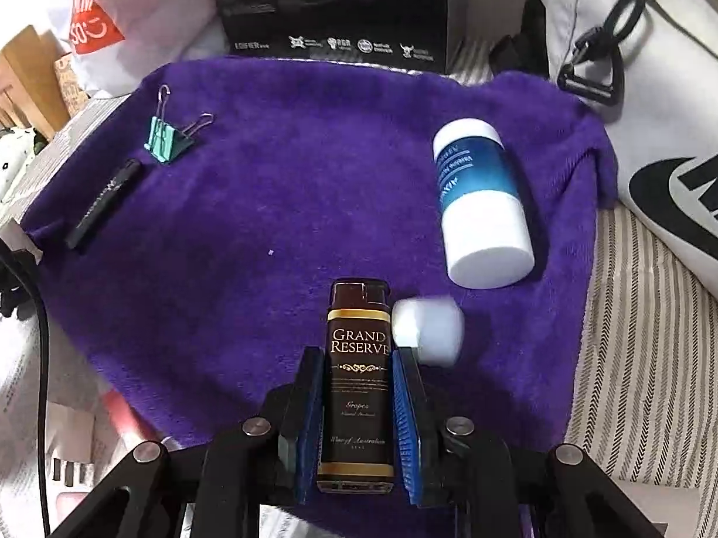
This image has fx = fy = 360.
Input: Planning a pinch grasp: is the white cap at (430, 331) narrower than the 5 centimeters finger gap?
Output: yes
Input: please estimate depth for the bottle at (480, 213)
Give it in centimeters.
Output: Roughly 13.2 centimeters from the viewpoint.
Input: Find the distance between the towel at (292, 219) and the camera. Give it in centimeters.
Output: I'd say 18.2 centimeters.
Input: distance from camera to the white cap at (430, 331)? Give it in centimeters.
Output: Looks like 12.3 centimeters.
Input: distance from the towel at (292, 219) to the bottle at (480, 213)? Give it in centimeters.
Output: Somewhere around 9.5 centimeters.
